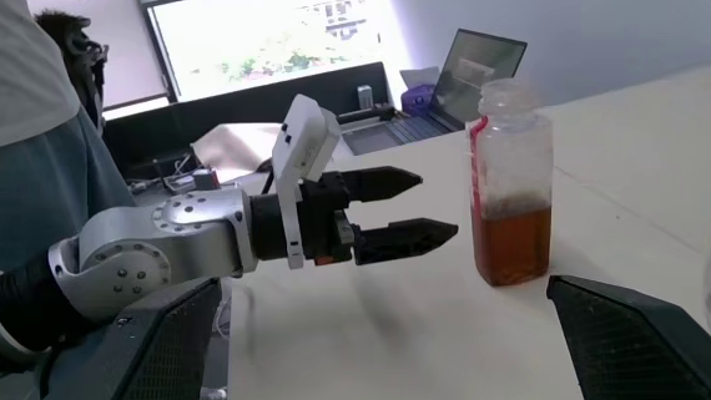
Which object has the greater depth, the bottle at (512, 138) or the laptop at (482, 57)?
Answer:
the laptop
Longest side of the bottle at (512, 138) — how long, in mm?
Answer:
159 millimeters
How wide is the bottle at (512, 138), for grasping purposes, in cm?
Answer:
5 centimeters
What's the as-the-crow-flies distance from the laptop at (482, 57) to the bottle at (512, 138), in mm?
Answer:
667 millimeters
